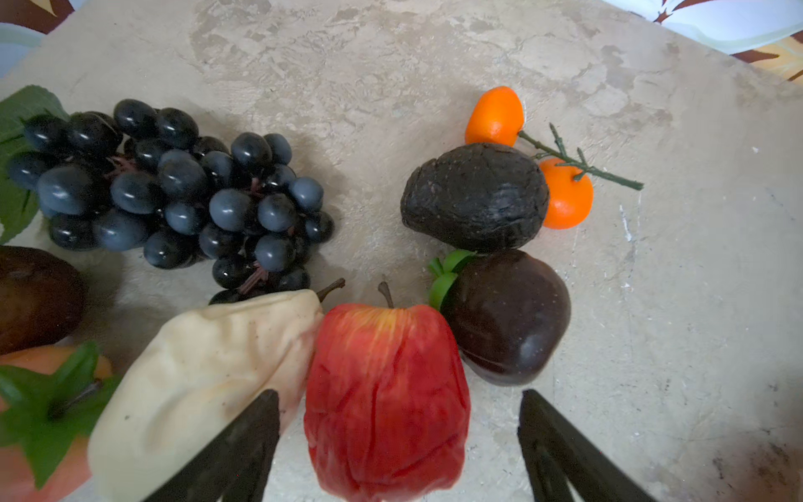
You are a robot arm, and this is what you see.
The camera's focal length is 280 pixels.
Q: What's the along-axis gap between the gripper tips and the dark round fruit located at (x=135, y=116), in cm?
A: 9.4 centimeters more.
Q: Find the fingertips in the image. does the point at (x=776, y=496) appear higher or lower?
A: In the image, the point at (x=776, y=496) appears lower than the fingertips.
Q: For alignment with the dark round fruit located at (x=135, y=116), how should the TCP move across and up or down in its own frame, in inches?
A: Move 5.2 inches left and 3.1 inches up.
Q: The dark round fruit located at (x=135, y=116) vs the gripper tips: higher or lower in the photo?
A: In the photo, the dark round fruit located at (x=135, y=116) appears higher than the gripper tips.
